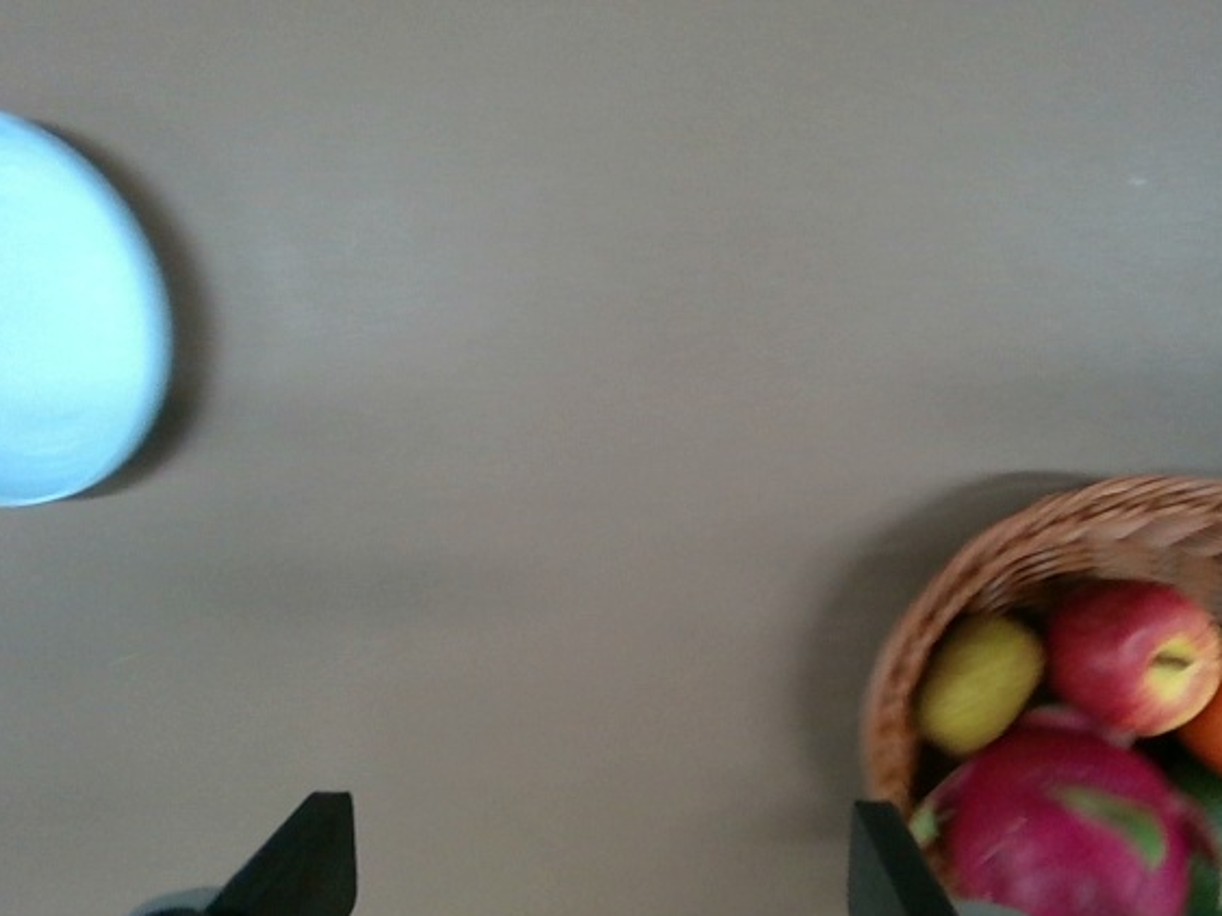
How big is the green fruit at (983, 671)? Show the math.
Actual span ~ 6.9 cm
Edges: (938, 747), (1014, 621)
Span in pixels = sqrt((1014 - 938)**2 + (747 - 621)**2) = 147 px
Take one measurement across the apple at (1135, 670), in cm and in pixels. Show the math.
Actual span ~ 6.9 cm
Edges: (1135, 580), (1135, 734)
Span in pixels = 734 - 580 = 154 px
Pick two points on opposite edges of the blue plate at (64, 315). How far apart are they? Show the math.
Actual span ~ 17.8 cm
Edges: (62, 144), (62, 495)
Span in pixels = 495 - 144 = 351 px
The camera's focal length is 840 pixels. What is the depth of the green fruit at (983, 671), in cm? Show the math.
Depth = focal length * actual span / span in pixels = 840 * 6.9 / 147 = 39.4 cm
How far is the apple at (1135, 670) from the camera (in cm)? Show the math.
Depth = focal length * actual span / span in pixels = 840 * 6.9 / 154 = 37.6 cm
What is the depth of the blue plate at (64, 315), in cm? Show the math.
Depth = focal length * actual span / span in pixels = 840 * 17.8 / 351 = 42.6 cm
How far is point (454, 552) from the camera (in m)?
0.461
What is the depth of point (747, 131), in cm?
39.7
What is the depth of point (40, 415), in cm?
45.2
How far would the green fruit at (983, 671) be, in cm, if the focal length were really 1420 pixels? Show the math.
Depth = focal length * actual span / span in pixels = 1420 * 6.9 / 147 = 66.7 cm
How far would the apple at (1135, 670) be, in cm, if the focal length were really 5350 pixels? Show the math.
Depth = focal length * actual span / span in pixels = 5350 * 6.9 / 154 = 239.7 cm
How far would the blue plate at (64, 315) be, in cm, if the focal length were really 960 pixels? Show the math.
Depth = focal length * actual span / span in pixels = 960 * 17.8 / 351 = 48.7 cm
